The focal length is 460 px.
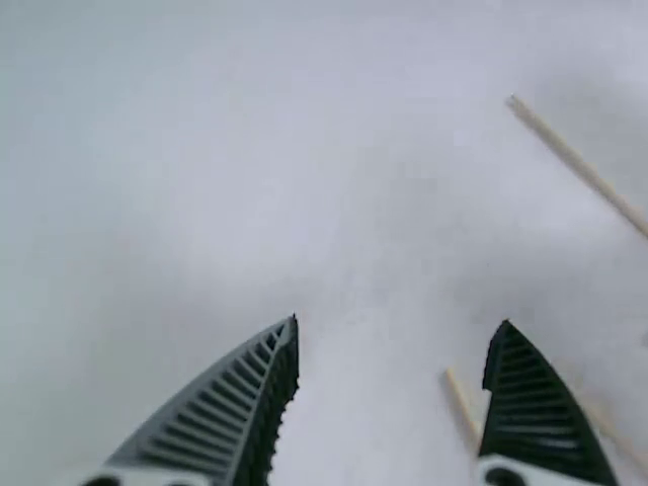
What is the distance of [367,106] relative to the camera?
1.002ft

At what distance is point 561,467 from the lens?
3.09 inches

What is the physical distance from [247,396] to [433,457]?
0.136m

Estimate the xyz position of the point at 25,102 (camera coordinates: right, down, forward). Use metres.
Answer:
(-0.218, -0.103, 0.333)

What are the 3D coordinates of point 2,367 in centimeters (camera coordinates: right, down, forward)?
(-16.5, 6.3, 23.4)

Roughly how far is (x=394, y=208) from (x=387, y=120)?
0.068 meters

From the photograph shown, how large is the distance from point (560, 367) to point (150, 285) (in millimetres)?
212

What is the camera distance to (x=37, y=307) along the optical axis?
0.250 meters

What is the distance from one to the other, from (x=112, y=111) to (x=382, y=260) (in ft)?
0.717

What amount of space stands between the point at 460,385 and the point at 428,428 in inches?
0.99

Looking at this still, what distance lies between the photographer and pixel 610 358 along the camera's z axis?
0.215 metres

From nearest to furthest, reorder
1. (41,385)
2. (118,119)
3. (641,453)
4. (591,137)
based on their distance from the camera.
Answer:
(641,453)
(41,385)
(591,137)
(118,119)

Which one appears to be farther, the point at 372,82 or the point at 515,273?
the point at 372,82

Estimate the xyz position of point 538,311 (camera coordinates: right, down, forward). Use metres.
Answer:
(0.106, 0.033, 0.228)

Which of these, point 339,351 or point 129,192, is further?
point 129,192

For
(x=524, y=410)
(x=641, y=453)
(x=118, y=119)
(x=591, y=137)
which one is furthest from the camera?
(x=118, y=119)

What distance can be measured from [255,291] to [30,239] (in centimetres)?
14.2

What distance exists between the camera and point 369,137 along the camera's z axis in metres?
0.293

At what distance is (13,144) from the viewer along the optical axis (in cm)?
31.3

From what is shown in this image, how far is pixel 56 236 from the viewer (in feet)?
0.893

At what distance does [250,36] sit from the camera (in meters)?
0.350

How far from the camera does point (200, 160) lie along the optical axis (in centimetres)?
29.4
